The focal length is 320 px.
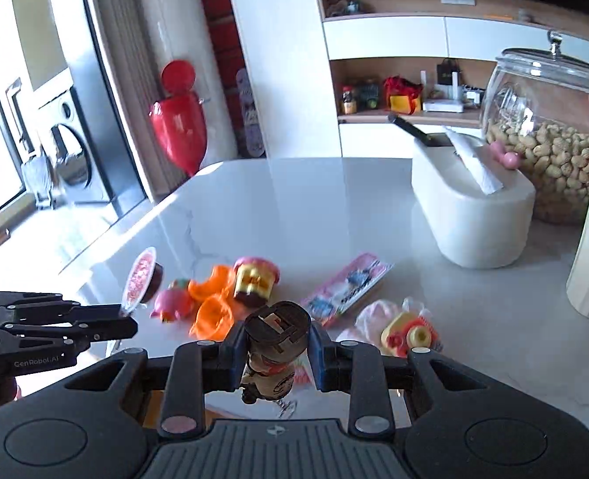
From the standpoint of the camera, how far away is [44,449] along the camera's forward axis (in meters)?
0.037

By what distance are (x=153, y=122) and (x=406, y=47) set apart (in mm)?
1277

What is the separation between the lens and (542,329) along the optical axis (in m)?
0.288

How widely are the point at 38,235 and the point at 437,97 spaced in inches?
112.09

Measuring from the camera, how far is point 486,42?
110.9 centimetres

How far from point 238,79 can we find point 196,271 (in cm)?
174.5

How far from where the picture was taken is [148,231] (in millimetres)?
619

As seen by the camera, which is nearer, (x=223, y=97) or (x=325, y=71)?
(x=325, y=71)

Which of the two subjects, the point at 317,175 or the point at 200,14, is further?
the point at 200,14

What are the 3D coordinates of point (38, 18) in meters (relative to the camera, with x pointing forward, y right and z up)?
(1.428, -1.816, 1.658)

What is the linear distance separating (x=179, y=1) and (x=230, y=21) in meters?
0.344

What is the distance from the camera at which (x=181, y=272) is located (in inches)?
19.20

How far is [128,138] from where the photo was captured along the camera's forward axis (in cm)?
157.6

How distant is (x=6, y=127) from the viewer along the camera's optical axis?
6.732 feet

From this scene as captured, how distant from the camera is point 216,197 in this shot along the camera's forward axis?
684mm

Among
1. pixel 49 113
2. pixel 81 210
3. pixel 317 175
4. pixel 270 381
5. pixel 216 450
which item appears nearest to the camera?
pixel 216 450

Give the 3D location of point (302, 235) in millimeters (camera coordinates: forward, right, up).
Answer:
(516, 12, 7)

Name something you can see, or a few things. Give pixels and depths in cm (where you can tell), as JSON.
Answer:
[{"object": "toy cupcake", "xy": [255, 281], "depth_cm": 37.7}, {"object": "wrapped yellow toy", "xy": [407, 334], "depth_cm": 28.6}, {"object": "white tissue box", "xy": [470, 213], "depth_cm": 33.5}, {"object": "peanut jar", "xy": [554, 138]}, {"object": "pink packet", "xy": [347, 283], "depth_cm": 37.8}, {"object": "small dark figurine", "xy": [277, 332], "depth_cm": 12.8}]
